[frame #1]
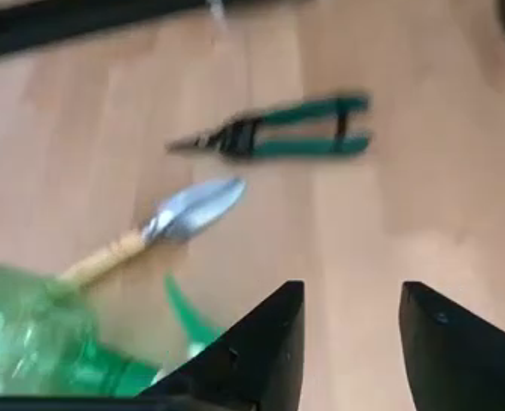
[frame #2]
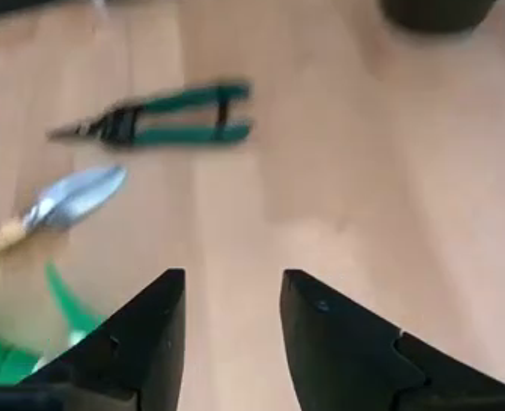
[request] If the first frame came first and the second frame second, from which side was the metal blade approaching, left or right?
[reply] right
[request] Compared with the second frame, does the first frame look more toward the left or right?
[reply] left
